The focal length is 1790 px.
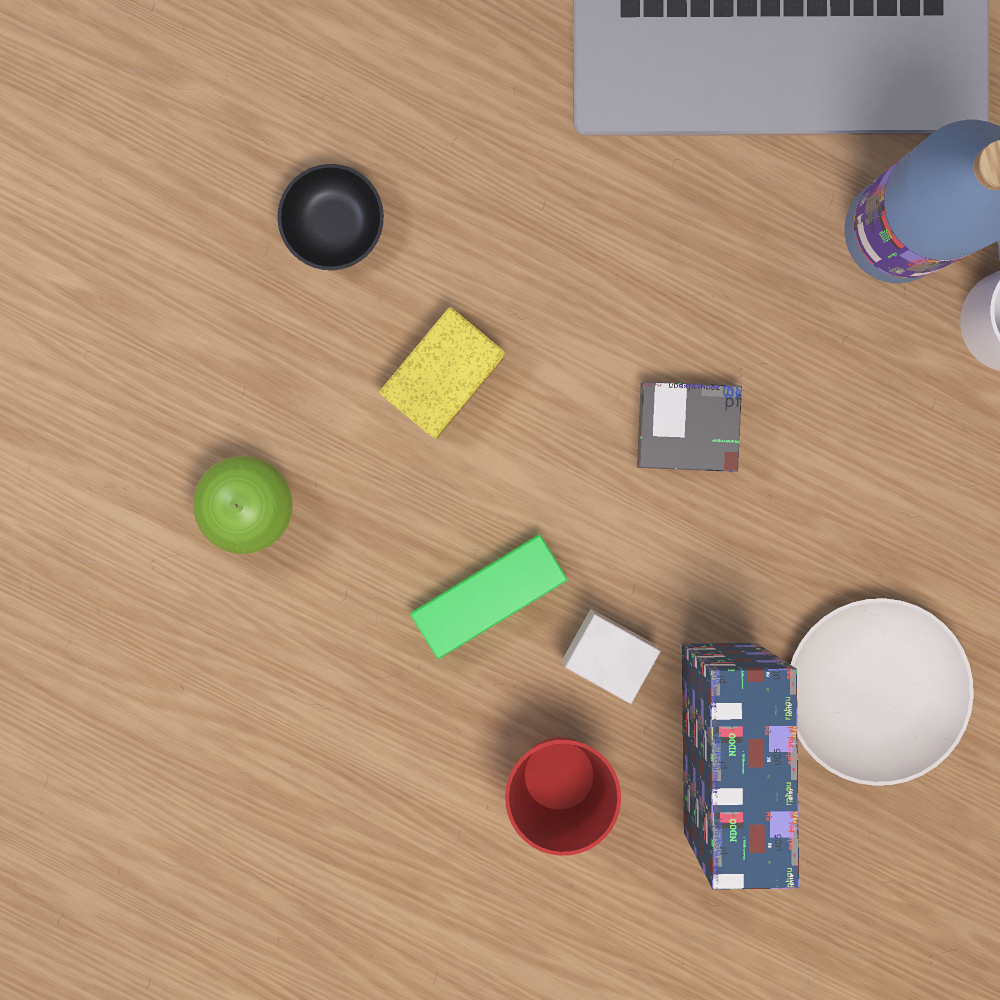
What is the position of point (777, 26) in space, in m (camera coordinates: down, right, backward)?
(-0.386, 0.226, -1.460)

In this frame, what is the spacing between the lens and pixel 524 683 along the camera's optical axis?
1478 mm

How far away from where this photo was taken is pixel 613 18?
146.0 centimetres

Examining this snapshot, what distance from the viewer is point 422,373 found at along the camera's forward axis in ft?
4.725

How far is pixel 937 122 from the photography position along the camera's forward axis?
1.460 meters

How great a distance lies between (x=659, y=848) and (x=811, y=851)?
12.6 centimetres

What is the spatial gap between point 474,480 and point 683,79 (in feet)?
1.211

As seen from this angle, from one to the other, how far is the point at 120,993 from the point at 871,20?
1.010 metres

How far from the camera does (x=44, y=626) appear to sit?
4.852 feet

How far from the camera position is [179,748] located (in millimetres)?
1480

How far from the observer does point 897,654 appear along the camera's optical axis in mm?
1473

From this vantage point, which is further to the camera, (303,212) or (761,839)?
(303,212)

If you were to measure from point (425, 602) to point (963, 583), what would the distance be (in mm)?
444

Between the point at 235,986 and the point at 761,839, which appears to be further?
the point at 235,986

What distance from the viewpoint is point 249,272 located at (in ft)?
4.839

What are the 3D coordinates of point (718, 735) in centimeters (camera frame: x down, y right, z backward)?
(16.7, 15.5, -127.3)
